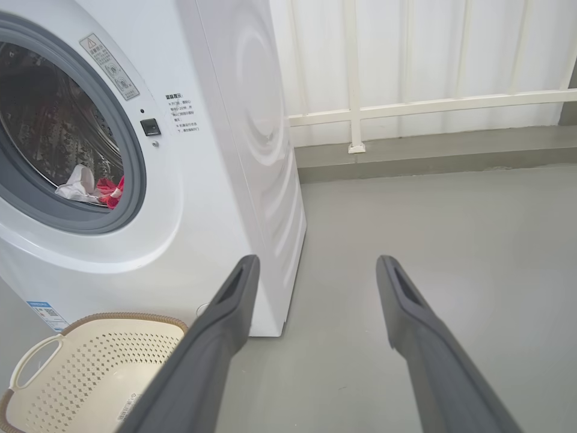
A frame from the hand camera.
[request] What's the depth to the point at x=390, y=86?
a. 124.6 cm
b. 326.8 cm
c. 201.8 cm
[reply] a. 124.6 cm
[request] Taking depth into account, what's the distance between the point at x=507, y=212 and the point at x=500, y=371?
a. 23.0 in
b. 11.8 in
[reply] a. 23.0 in
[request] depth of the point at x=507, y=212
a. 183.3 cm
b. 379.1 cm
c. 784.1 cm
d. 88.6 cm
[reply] d. 88.6 cm
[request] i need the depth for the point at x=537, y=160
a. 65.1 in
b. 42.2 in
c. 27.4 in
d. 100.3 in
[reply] b. 42.2 in
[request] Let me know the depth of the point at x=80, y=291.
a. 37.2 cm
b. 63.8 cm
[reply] b. 63.8 cm
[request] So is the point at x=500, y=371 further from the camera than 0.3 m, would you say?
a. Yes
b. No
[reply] a. Yes
